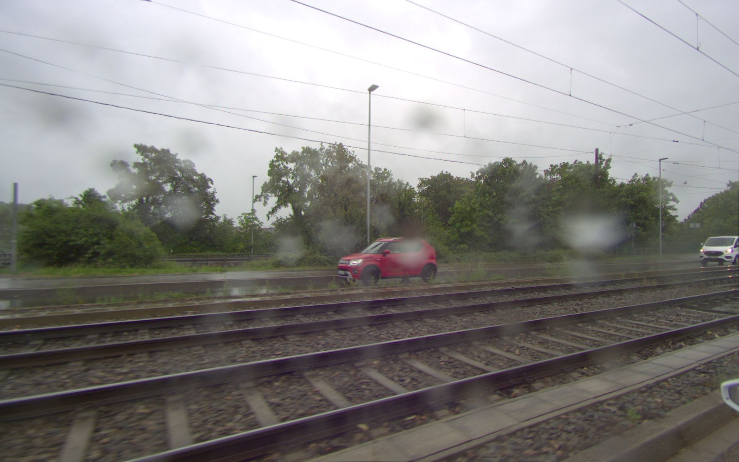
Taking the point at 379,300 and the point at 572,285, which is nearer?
the point at 379,300

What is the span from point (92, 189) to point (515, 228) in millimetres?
23323

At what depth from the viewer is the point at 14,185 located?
540 inches

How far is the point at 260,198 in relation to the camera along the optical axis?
45.2 m

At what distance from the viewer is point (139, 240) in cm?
1684

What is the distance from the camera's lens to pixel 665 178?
4154cm

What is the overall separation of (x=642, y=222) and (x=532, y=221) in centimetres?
2252

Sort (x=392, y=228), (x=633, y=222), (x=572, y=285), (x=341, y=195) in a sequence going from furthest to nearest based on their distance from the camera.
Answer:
1. (x=392, y=228)
2. (x=633, y=222)
3. (x=341, y=195)
4. (x=572, y=285)

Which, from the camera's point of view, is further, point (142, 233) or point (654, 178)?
point (654, 178)

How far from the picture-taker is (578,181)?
39.7 metres

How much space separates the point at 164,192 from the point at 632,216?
45333 mm

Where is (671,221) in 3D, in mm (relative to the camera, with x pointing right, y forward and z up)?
(34114, 43163, 1379)

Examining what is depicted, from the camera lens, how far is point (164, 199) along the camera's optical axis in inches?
1254

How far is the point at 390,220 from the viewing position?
56.6m

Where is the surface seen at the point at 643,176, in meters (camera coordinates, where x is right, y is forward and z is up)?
(31.26, 43.68, 6.35)

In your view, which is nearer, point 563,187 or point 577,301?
point 577,301

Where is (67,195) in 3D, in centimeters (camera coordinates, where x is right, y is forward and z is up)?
(-1348, 1674, 165)

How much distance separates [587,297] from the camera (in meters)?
9.57

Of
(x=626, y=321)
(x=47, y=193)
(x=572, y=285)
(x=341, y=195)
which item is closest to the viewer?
(x=626, y=321)

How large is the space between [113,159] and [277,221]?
1687 cm

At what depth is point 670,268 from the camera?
1842cm

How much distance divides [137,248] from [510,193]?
840 inches

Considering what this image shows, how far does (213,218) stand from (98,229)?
21000 millimetres
